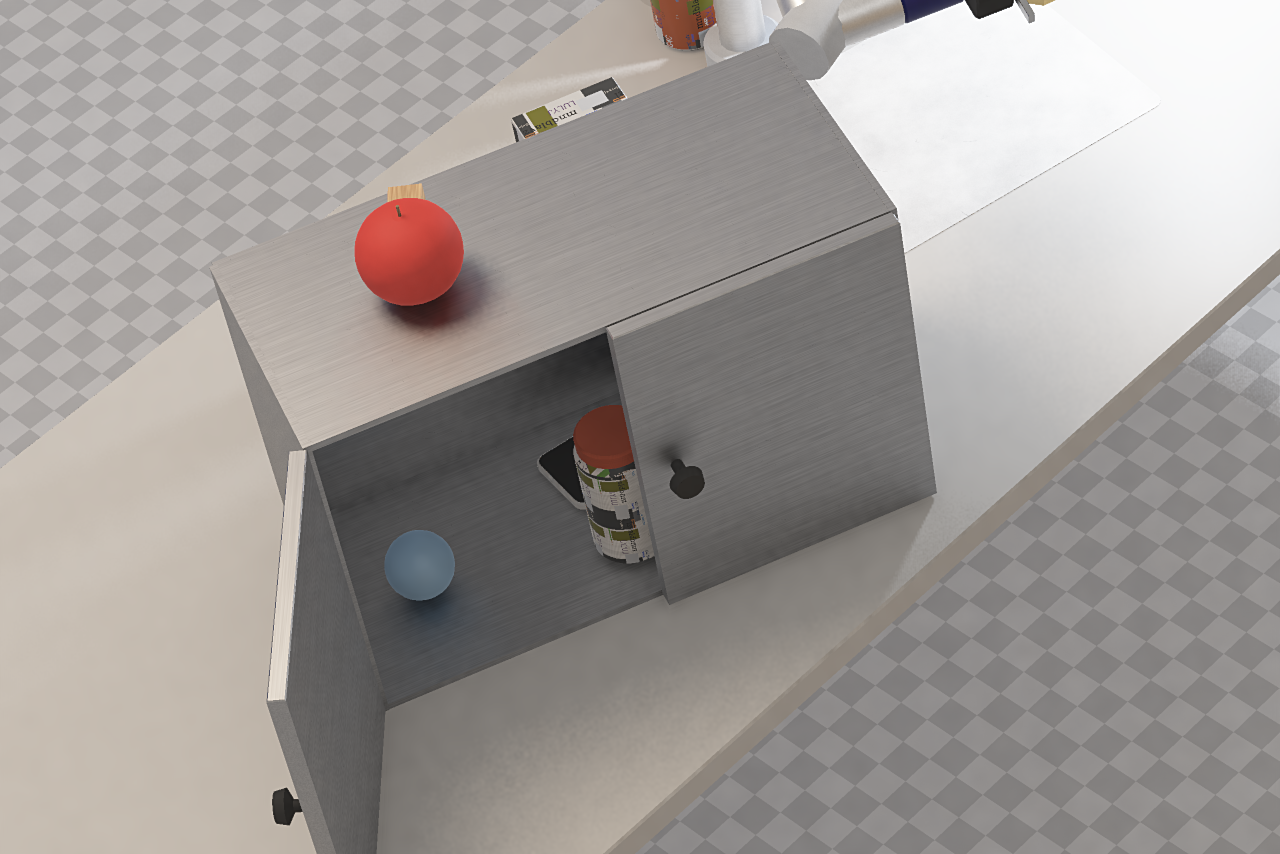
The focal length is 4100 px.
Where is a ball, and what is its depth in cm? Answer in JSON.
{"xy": [419, 565], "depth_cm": 326.5}
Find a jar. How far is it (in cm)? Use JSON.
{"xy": [611, 486], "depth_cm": 322.5}
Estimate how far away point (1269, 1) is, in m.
3.652
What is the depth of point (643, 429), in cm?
312.3
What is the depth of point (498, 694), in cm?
323.6
